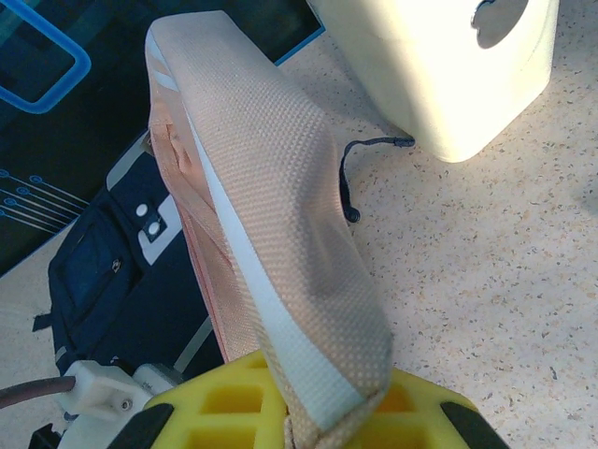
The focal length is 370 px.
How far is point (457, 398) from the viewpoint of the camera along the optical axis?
0.064 metres

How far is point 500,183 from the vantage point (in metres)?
0.294

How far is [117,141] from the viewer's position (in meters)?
0.574

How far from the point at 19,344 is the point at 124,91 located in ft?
1.468

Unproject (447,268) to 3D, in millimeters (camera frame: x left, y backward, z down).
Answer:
(-117, -292, 33)

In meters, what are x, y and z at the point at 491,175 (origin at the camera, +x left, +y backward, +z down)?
(-0.157, -0.300, -0.044)

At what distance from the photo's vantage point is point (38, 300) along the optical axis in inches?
24.15

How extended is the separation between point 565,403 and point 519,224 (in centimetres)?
12.3

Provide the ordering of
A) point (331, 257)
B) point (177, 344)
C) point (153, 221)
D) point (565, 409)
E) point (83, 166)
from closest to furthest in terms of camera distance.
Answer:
point (331, 257)
point (565, 409)
point (177, 344)
point (153, 221)
point (83, 166)

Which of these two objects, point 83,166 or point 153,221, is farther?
point 83,166

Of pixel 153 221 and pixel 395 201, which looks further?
pixel 153 221

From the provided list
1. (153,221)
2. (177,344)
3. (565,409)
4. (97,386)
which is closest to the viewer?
(97,386)

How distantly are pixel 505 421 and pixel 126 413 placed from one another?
0.765ft

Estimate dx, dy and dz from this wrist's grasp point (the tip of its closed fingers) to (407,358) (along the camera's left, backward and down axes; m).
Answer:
(-0.082, -0.190, 0.067)

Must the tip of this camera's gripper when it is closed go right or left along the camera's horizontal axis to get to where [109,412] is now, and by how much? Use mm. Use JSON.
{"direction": "left", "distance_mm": 102}

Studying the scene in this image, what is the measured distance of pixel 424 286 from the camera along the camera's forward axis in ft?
0.971

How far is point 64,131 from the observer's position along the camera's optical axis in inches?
21.10

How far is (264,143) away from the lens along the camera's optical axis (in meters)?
0.065

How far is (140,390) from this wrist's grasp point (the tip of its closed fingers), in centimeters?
14.3

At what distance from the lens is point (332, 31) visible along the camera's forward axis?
0.887 ft

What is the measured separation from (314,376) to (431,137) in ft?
0.915

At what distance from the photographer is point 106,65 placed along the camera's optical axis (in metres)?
0.478

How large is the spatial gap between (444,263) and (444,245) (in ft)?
0.050

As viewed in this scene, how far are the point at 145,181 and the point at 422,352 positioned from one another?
0.343 m

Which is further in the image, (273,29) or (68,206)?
(68,206)

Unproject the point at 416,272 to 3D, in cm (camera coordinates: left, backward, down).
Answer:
(-9.6, -30.3, 3.7)

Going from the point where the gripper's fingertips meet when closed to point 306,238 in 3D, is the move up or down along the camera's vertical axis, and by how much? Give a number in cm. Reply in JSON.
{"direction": "up", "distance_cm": 3.3}
